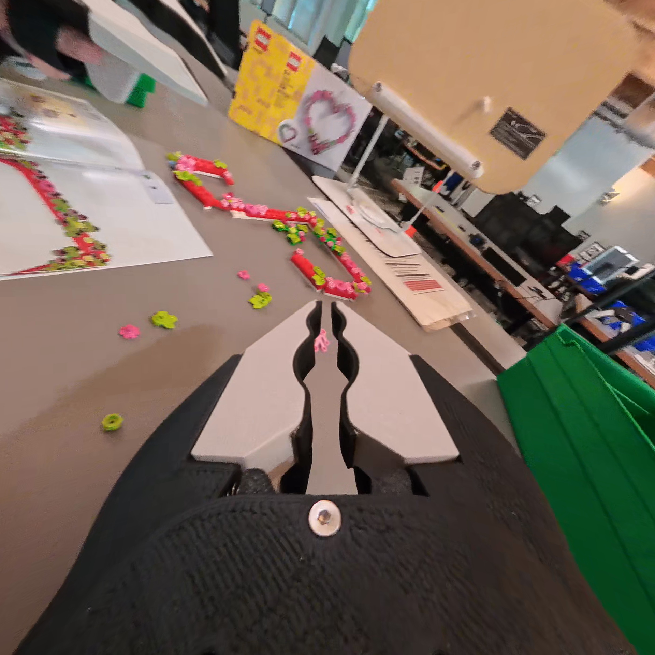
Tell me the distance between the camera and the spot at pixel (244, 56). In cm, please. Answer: 43.5 centimeters
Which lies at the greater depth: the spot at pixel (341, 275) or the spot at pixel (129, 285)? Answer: The spot at pixel (341, 275)
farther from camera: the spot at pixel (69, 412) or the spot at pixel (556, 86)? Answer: The spot at pixel (556, 86)
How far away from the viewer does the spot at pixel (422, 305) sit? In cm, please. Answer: 40.4 centimeters
